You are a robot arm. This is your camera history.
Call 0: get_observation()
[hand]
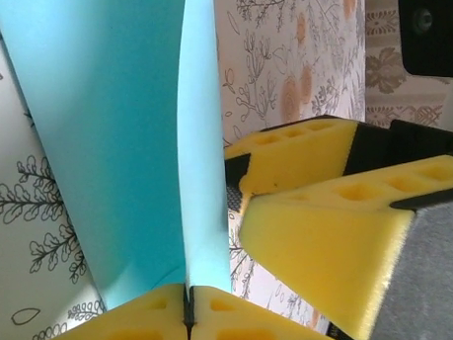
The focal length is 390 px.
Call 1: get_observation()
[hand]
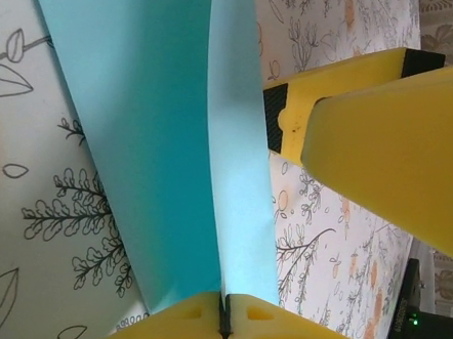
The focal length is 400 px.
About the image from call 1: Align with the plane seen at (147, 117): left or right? left
